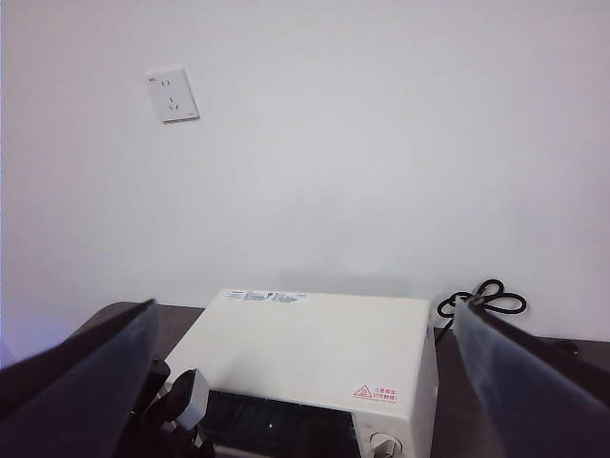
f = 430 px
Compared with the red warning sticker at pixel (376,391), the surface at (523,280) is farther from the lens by 0.243 meters.
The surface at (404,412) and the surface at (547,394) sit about 0.413 meters from each other.
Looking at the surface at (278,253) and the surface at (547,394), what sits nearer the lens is the surface at (547,394).
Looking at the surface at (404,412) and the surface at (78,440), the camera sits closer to the surface at (78,440).
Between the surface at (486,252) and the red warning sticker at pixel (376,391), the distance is 0.358 meters.
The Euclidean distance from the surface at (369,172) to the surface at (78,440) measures 0.672 meters.
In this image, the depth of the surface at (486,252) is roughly 0.735 meters.
